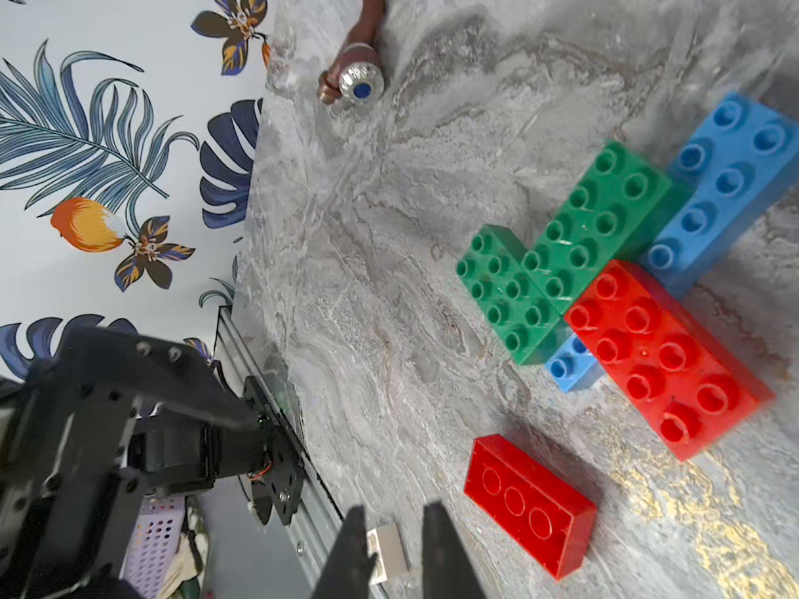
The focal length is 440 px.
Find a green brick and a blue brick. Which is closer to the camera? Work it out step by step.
Green brick: at (531, 328), depth ≈ 20.2 cm
Blue brick: at (749, 151), depth ≈ 15.4 cm
Comparison: 15.4 < 20.2
Closer to the camera: blue brick
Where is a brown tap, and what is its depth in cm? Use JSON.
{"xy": [356, 74], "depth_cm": 36.1}
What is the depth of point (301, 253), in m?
0.52
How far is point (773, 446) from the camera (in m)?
0.16
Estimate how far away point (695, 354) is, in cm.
14.7
